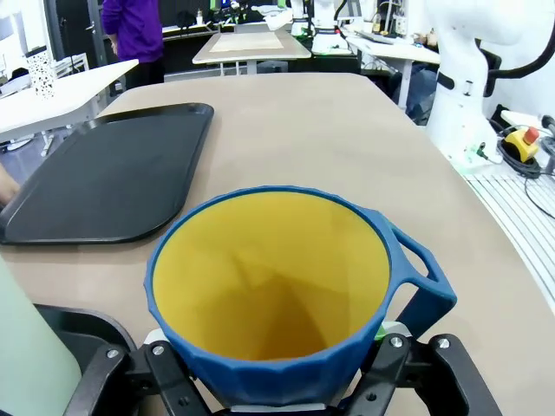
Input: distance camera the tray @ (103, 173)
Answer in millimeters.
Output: 366 mm
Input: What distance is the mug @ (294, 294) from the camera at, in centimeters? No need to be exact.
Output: 14 cm
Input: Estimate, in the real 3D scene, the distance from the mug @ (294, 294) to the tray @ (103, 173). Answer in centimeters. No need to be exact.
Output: 34 cm
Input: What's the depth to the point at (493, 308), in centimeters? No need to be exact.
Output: 20 cm
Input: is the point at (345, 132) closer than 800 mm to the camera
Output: yes
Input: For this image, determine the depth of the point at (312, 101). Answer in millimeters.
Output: 540 mm
